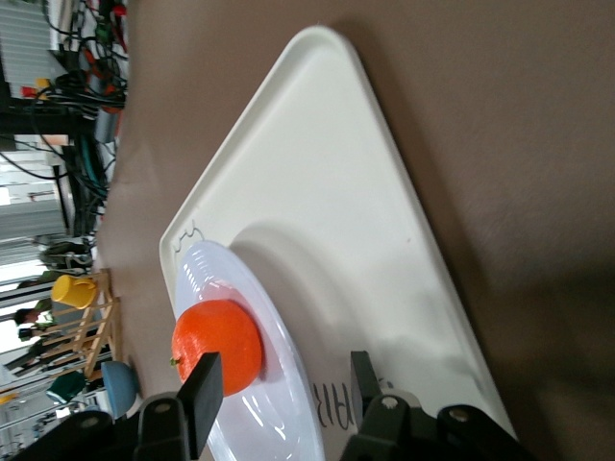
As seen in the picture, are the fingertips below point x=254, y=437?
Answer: No
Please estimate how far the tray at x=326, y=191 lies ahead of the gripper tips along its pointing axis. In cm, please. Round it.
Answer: Approximately 5 centimeters
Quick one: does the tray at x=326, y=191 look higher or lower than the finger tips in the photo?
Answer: Higher
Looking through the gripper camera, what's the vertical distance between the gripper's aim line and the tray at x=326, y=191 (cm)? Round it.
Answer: Up: 8 centimeters
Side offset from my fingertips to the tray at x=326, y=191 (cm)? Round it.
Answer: Right: 2 centimeters
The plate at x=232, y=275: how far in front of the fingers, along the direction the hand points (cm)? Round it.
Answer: Approximately 11 centimeters
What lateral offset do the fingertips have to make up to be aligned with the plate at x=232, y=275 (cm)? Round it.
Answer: Left: 4 centimeters
